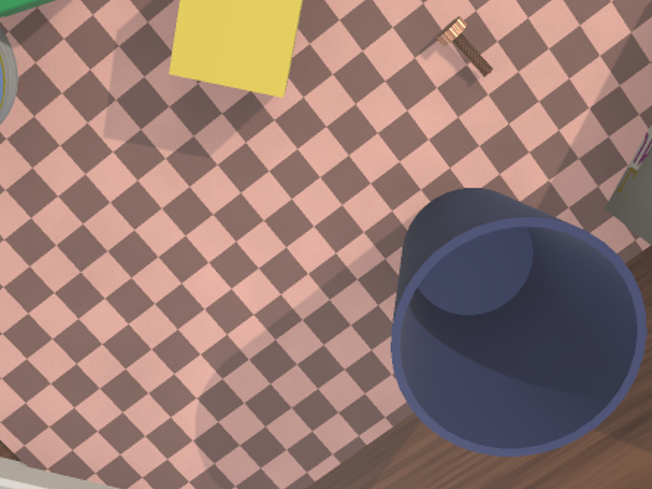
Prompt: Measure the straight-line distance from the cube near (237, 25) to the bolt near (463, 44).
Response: The distance of the cube near (237, 25) from the bolt near (463, 44) is about 8.9 centimetres.

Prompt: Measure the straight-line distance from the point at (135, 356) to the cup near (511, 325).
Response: The distance of the point at (135, 356) from the cup near (511, 325) is about 15.8 centimetres.

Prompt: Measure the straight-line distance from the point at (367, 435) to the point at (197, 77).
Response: The distance of the point at (367, 435) from the point at (197, 77) is about 17.7 centimetres.

